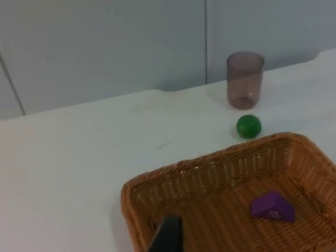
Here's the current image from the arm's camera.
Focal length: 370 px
[request] what is distance of the block near (272, 207) to the camera
[m]
[reply] 0.513 m
[request] How far back from the lens is pixel (208, 224) (m)?
[reply] 0.529 m
[request] Depth ordering question: pixel (16, 0) in front of pixel (301, 20) relative to the camera? Yes or no?
[reply] Yes
